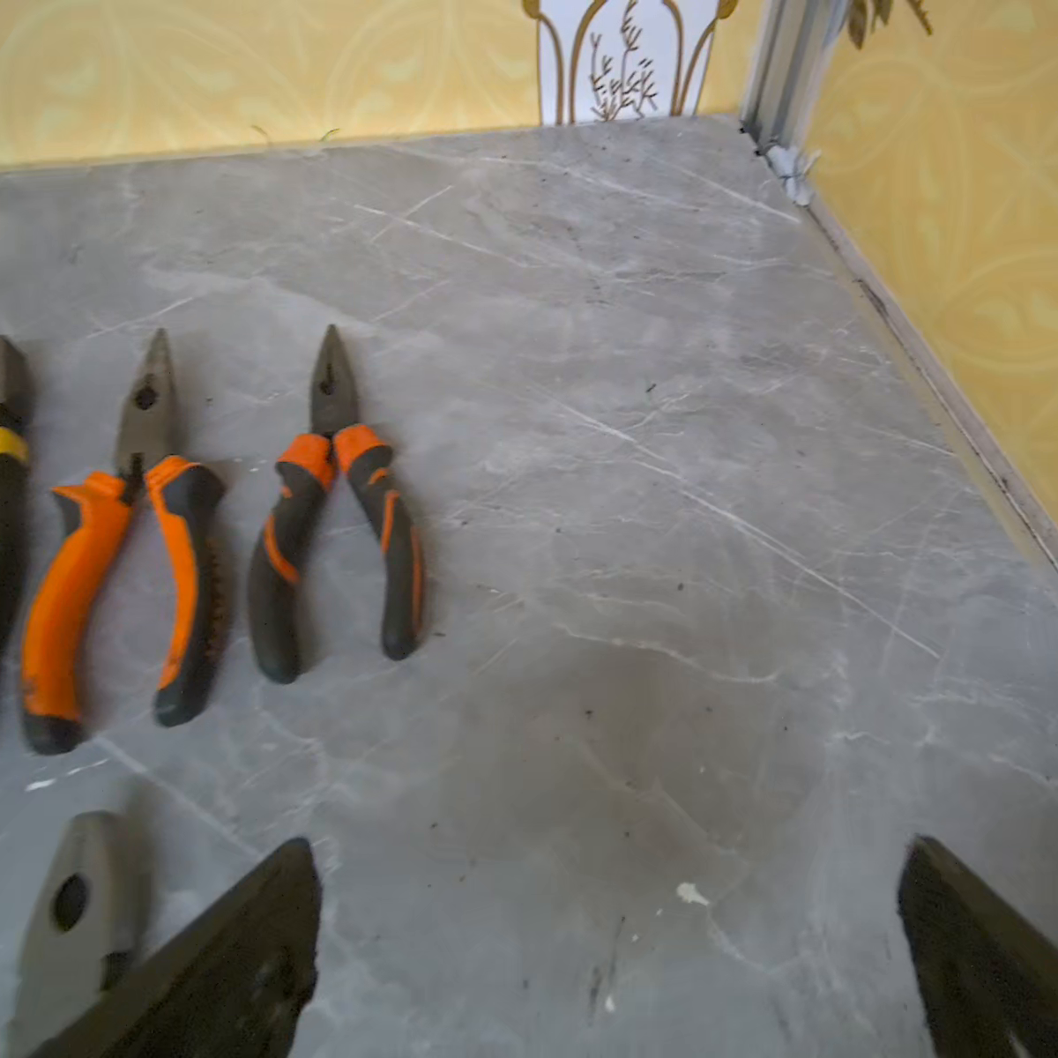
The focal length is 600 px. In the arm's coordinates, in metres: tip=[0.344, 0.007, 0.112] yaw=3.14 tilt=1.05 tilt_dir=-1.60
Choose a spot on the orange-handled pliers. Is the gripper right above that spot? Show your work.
Orange-handled pliers: pixel (182, 482)
Going straight down, the gripper lands at: (579, 910)
Gap right in the image ≈ -0.151 m
Gap up in the image ≈ 0.124 m
Image right, in the arm's axes = (cos(yaw), sin(yaw)) = (cos(3.14), sin(3.14)) = (-1.000, 0.002)
Image up, in the arm's axes = (-sin(yaw), cos(yaw)) = (-0.002, -1.000)
Move = gap right * image right + gap up * image up = -0.151 * (-1.000, 0.002) + 0.124 * (-0.002, -1.000) = (0.151, -0.124) m
Goal = tip + move = (0.344, 0.007) + (0.151, -0.124) = (0.495, -0.117) m
Distance to move = sqrt(0.151^2 + (-0.124)^2) = 0.195 m
Lined up (within 0.02 m)? 0.195 >= 0.02, so no
